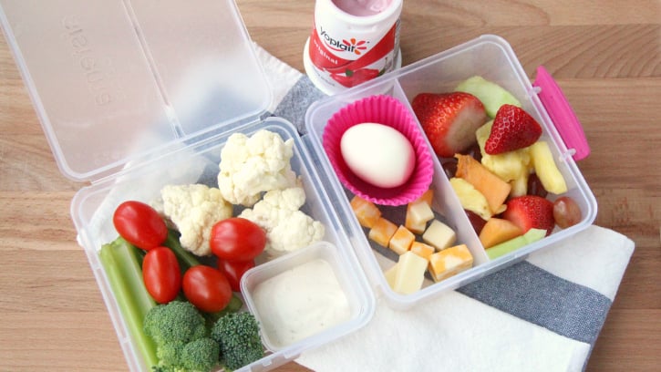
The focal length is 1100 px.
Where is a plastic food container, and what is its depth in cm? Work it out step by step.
Location: (445, 200)
Opposite edges: (366, 271), (543, 71)
Size in the image = sqrt((543 - 366)^2 + (271 - 71)^2) = 267 px
Physical size ≈ 17.8 cm
Distance from the camera = focal length * physical size / size in the image = 1100 * 17.8 / 267 = 73.3 cm
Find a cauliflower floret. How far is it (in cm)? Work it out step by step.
Location: (284, 221)
Opposite edges: (259, 201), (314, 242)
Size in the image = sqrt((314 - 259)^2 + (242 - 201)^2) = 69 px
Physical size ≈ 4.3 cm
Distance from the camera = focal length * physical size / size in the image = 1100 * 4.3 / 69 = 68.6 cm
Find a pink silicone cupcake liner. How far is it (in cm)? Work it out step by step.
Location: (392, 119)
Opposite edges: (345, 106), (418, 197)
Size in the image = sqrt((418 - 345)^2 + (197 - 106)^2) = 117 px
Physical size ≈ 7.7 cm
Distance from the camera = focal length * physical size / size in the image = 1100 * 7.7 / 117 = 72.4 cm
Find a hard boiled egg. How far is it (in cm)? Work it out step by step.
Location: (378, 154)
Opposite edges: (342, 135), (412, 172)
Size in the image = sqrt((412 - 342)^2 + (172 - 135)^2) = 79 px
Physical size ≈ 5.2 cm
Distance from the camera = focal length * physical size / size in the image = 1100 * 5.2 / 79 = 72.4 cm
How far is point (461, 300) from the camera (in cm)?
71.3
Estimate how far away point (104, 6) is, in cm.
72.9
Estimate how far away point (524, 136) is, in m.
0.712
